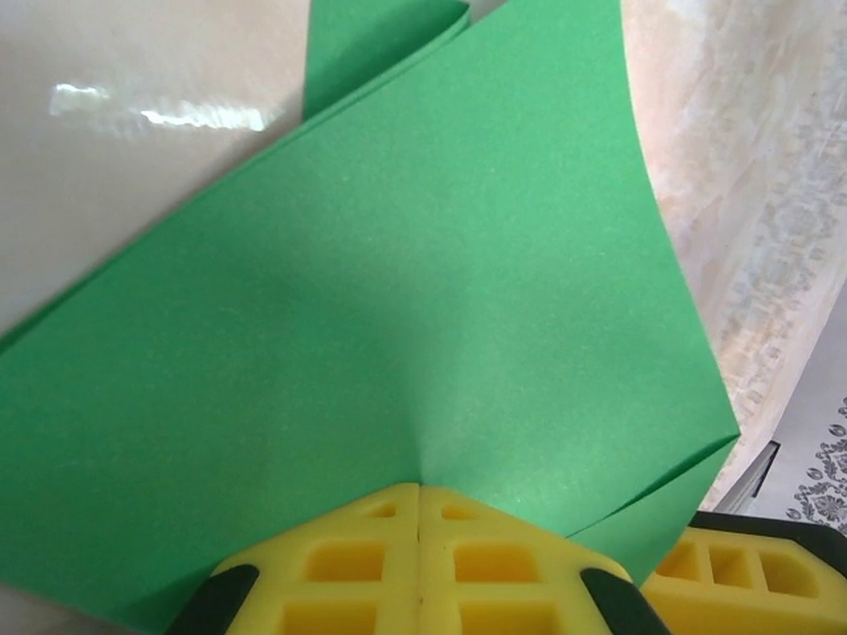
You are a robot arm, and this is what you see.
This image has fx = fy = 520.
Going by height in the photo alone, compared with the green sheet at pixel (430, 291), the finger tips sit lower.
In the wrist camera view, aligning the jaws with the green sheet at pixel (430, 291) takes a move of 0.1 inches right and 1.7 inches up.
